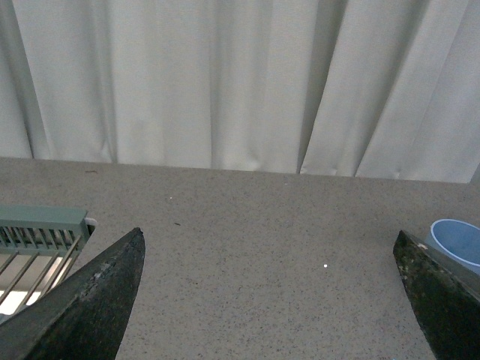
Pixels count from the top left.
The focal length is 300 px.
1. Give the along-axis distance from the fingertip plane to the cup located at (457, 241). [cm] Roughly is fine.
22 cm
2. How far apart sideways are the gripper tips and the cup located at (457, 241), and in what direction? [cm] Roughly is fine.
Right by 28 cm
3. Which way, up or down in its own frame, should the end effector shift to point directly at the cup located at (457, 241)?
Down
